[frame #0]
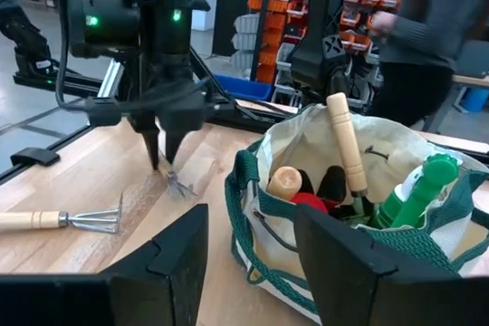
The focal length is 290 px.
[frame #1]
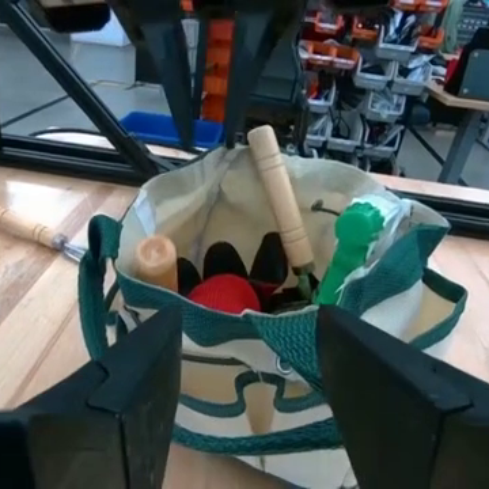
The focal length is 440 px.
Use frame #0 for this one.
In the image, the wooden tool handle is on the right.
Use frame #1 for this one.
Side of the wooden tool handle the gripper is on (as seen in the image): right
